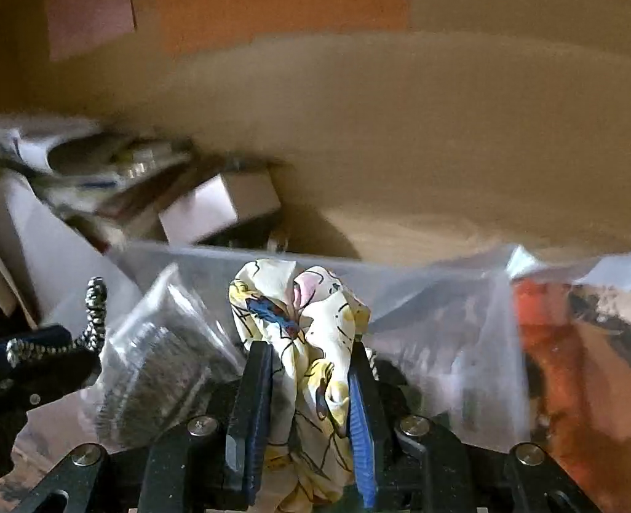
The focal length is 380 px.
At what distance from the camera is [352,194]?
301 millimetres

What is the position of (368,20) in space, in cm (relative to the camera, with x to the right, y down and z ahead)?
(3.7, -15.9, 21.8)

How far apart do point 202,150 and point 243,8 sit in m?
0.14

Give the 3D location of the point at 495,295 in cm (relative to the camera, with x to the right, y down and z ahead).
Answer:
(9.6, 2.0, 18.5)

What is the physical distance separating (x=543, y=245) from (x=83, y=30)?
0.47 m

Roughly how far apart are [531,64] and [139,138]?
12.78 inches

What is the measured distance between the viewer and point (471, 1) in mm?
186

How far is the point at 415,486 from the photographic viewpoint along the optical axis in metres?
0.07

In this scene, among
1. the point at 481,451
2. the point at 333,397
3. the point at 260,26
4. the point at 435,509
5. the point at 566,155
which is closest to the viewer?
the point at 435,509

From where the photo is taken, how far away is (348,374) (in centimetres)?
10.3

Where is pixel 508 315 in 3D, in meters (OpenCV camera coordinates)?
(0.092, 0.027, 0.162)

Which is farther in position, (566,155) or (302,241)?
(302,241)

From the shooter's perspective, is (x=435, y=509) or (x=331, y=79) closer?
(x=435, y=509)

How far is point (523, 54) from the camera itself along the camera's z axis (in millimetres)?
193

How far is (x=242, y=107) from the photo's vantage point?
289 mm

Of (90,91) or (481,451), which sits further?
(90,91)

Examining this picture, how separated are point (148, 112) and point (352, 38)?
208 mm

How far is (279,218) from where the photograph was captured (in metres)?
0.32

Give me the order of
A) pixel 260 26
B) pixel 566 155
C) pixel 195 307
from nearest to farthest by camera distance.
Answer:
pixel 195 307 < pixel 566 155 < pixel 260 26

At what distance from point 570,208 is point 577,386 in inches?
5.06

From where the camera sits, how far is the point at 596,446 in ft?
0.52

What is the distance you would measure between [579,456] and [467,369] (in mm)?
93

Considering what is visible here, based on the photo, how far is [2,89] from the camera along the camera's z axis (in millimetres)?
320
